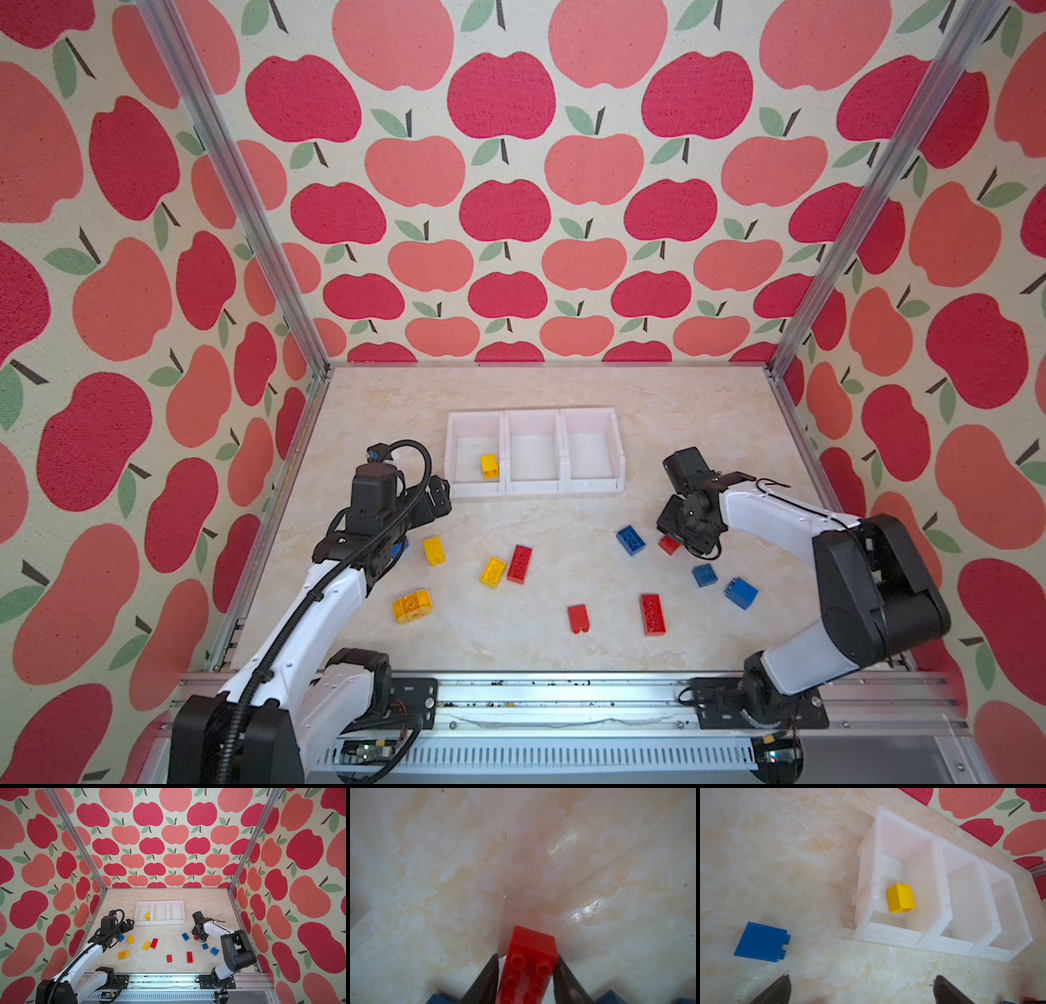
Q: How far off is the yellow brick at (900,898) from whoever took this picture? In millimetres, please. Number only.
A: 249
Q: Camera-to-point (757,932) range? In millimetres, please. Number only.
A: 143
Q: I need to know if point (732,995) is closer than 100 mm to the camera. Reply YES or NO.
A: NO
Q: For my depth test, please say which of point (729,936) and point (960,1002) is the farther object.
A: point (729,936)
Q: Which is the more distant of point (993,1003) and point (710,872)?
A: point (993,1003)
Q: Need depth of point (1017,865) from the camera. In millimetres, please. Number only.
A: 653
